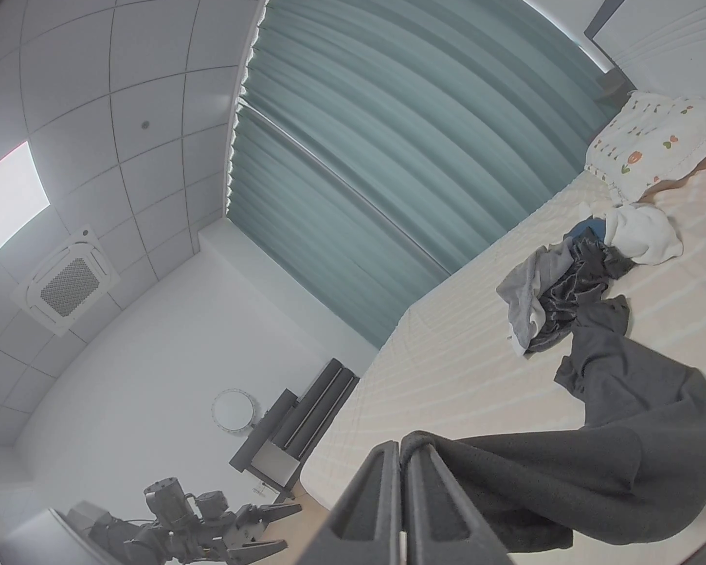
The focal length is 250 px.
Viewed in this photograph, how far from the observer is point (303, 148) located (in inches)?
81.50

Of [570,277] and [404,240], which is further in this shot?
[404,240]

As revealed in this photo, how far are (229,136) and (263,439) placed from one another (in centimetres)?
315.7

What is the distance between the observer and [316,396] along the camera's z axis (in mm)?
2721

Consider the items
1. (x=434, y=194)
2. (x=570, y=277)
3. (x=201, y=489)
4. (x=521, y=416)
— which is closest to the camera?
(x=521, y=416)

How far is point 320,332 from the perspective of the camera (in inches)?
122.76

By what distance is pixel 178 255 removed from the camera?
3061mm

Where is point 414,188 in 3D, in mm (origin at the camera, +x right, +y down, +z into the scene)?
(433, -691, 1764)

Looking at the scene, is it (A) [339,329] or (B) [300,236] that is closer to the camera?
(B) [300,236]

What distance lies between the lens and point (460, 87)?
1214mm

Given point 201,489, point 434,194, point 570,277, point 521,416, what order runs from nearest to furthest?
1. point 521,416
2. point 570,277
3. point 434,194
4. point 201,489

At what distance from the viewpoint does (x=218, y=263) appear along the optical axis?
3270mm

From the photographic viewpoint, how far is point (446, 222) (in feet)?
5.809

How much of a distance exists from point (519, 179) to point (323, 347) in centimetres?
264.8

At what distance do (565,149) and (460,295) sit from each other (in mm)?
1083

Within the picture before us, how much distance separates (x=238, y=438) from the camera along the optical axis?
8.151ft

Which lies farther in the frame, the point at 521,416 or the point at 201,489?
the point at 201,489

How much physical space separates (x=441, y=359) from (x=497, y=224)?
1.198m

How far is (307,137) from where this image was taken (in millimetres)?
2003

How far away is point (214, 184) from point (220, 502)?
10.743 ft

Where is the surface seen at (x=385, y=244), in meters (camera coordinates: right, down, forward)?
(0.277, -0.335, 2.207)

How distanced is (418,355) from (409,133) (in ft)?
4.651

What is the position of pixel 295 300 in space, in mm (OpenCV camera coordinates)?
(-730, 214, 3203)
